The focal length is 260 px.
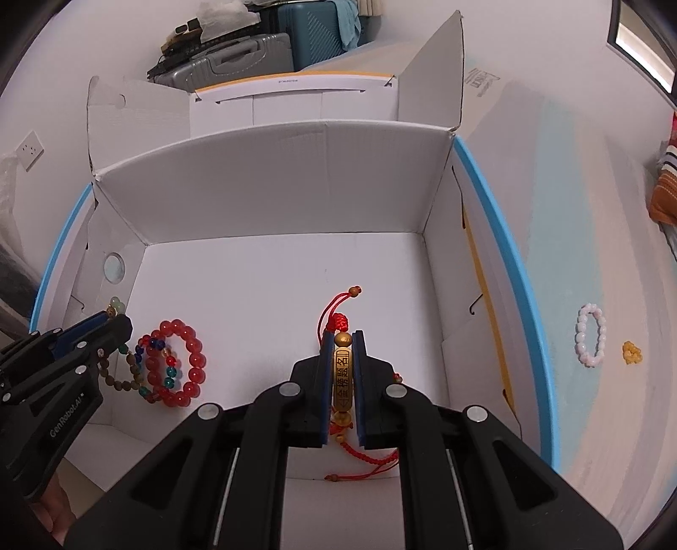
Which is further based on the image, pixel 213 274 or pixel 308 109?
pixel 308 109

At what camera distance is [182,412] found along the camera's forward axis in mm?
165

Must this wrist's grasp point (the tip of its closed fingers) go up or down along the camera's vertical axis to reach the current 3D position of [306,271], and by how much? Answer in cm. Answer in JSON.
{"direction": "up", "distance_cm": 4.0}

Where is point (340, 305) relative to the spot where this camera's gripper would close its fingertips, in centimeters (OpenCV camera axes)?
(-0.5, -1.2, 8.6)

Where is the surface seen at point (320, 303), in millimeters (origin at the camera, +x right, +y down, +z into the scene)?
(-21, 23, 217)

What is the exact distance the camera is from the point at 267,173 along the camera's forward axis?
0.613ft

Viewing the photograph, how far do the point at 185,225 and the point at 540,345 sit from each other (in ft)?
0.968

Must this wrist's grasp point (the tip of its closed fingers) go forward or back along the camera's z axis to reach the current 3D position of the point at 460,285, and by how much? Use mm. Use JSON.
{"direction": "forward", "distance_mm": 37}

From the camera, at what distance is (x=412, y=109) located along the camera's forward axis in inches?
10.28

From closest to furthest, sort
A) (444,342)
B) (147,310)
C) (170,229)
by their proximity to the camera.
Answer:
(444,342), (147,310), (170,229)

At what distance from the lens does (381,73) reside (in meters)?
0.314

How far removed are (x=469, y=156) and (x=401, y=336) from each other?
143 millimetres

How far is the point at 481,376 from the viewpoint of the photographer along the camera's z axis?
0.423 feet

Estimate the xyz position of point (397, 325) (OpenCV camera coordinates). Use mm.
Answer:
(42, 40, 205)

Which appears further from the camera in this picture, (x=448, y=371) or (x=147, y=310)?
(x=147, y=310)

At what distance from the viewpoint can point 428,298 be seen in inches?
8.53

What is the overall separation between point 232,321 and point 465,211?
0.200 m

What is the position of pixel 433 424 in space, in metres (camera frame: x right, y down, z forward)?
(0.023, 0.040, 0.059)

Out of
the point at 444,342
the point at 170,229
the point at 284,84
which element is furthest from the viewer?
the point at 284,84

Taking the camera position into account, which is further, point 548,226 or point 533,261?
point 548,226

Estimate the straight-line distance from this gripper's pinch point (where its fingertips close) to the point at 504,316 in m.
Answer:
0.081

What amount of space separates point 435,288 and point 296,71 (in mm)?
894

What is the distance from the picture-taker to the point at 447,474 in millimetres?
42

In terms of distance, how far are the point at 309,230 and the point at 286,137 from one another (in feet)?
0.336

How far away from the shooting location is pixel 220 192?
199 millimetres

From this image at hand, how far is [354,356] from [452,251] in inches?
4.59

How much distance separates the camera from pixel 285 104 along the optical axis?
32.3cm
